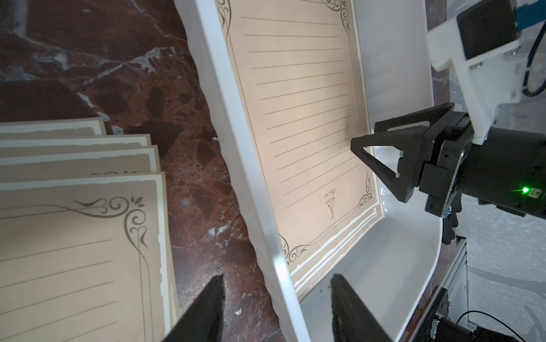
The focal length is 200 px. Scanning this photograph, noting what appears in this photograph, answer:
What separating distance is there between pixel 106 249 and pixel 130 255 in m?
0.01

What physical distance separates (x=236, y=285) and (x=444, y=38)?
0.25 meters

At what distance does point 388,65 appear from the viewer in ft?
0.80

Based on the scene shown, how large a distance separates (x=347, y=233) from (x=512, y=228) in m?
0.62

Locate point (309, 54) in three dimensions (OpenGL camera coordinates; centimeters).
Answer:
(3.8, 11.1, -20.6)

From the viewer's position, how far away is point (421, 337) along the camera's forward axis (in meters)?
0.41

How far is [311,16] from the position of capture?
20.5 cm

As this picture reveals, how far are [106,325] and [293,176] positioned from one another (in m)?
0.16

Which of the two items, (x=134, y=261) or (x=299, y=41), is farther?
(x=299, y=41)

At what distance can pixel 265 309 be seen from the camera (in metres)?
0.19

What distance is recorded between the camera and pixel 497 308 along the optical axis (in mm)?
603

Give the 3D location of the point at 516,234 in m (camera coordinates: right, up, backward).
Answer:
(0.648, -0.158, -0.527)

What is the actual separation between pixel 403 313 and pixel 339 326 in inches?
7.35

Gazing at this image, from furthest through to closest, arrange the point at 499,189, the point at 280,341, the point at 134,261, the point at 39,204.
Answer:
the point at 280,341 → the point at 499,189 → the point at 134,261 → the point at 39,204

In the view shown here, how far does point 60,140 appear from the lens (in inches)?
4.37

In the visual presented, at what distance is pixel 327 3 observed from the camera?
0.714 ft

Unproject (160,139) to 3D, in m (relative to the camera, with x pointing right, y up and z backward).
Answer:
(-0.075, 0.020, -0.138)

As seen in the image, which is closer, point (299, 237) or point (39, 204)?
point (39, 204)

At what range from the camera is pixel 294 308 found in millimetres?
116

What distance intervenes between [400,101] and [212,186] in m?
0.24

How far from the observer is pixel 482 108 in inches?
5.81

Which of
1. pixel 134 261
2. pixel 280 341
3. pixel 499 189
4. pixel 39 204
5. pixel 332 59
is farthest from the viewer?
pixel 332 59
